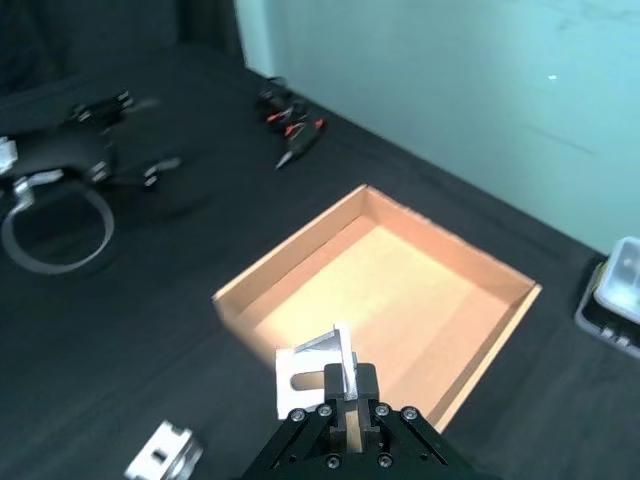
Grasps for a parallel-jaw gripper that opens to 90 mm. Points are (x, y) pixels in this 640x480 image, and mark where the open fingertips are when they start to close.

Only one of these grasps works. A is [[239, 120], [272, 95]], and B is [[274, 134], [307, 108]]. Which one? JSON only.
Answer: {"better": "B", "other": "finger_hits_object"}

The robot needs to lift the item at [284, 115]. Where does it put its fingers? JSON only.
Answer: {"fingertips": [[273, 133], [319, 112]]}

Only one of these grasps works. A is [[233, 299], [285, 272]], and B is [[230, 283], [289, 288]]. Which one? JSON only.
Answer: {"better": "B", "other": "too_narrow"}

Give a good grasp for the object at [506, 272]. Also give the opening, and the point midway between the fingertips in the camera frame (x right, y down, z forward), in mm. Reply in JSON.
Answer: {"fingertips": [[455, 366], [488, 389]], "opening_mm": 29, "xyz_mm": [123, 111, 317]}

